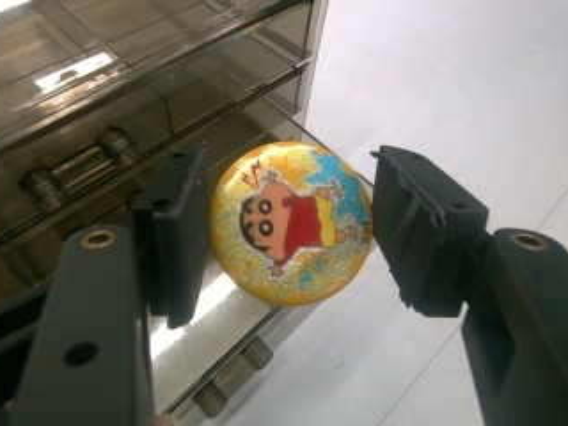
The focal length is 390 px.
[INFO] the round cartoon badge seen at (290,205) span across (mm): 44
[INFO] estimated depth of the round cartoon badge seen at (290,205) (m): 0.103
